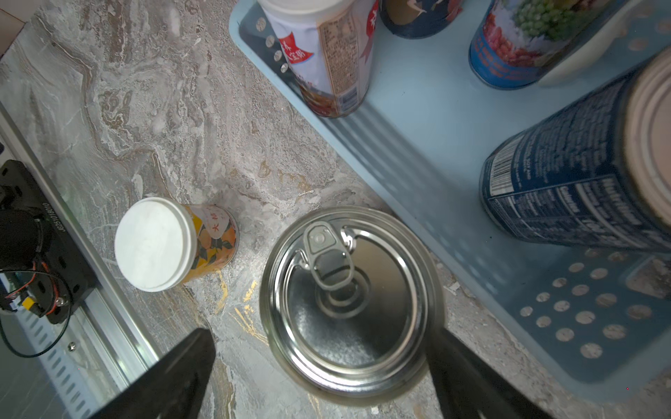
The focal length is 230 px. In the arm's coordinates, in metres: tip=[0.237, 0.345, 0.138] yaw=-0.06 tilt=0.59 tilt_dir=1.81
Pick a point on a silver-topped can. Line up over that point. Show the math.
Silver-topped can: pixel (350, 304)
Spot straight below the gripper: (331, 323)
Gap right in the picture ≈ 0.009 m
Gap up in the picture ≈ 0.010 m
Picture right, in the arm's axes = (cos(yaw), sin(yaw)) = (cos(-0.06), sin(-0.06)) = (0.998, -0.060)
Picture up, in the arm's axes = (-sin(yaw), cos(yaw)) = (0.060, 0.998)
Move = gap right · picture right + gap up · picture up = 0.009 · (0.998, -0.060) + 0.010 · (0.060, 0.998) = (0.010, 0.009) m
New position = tip + move = (0.237, 0.345) + (0.010, 0.009) = (0.247, 0.354) m
Distance to move = √(0.010² + 0.009²) = 0.013 m
Lined up before moving (within 0.02 m)? 0.013 < 0.02, so yes
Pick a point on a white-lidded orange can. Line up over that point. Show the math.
White-lidded orange can: pixel (156, 243)
Spot straight below the gripper: (331, 323)
Gap right in the picture ≈ -0.136 m
Gap up in the picture ≈ 0.032 m
Picture right, in the arm's axes = (cos(yaw), sin(yaw)) = (cos(-0.06), sin(-0.06)) = (0.998, -0.060)
Picture up, in the arm's axes = (-sin(yaw), cos(yaw)) = (0.060, 0.998)
Move = gap right · picture right + gap up · picture up = -0.136 · (0.998, -0.060) + 0.032 · (0.060, 0.998) = (-0.134, 0.040) m
New position = tip + move = (0.237, 0.345) + (-0.134, 0.040) = (0.103, 0.385) m
Distance to move = √((-0.134)² + 0.040²) = 0.140 m
Lined up before moving (within 0.02 m)? 0.140 ≥ 0.02, so no
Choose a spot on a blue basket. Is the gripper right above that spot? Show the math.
Blue basket: pixel (418, 119)
Spot straight below the gripper: (331, 323)
Gap right in the picture ≈ 0.063 m
Gap up in the picture ≈ 0.137 m
Picture right, in the arm's axes = (cos(yaw), sin(yaw)) = (cos(-0.06), sin(-0.06)) = (0.998, -0.060)
Picture up, in the arm's axes = (-sin(yaw), cos(yaw)) = (0.060, 0.998)
Move = gap right · picture right + gap up · picture up = 0.063 · (0.998, -0.060) + 0.137 · (0.060, 0.998) = (0.071, 0.133) m
New position = tip + move = (0.237, 0.345) + (0.071, 0.133) = (0.308, 0.478) m
Distance to move = √(0.071² + 0.133²) = 0.151 m
Lined up (within 0.02 m)? 0.151 ≥ 0.02, so no
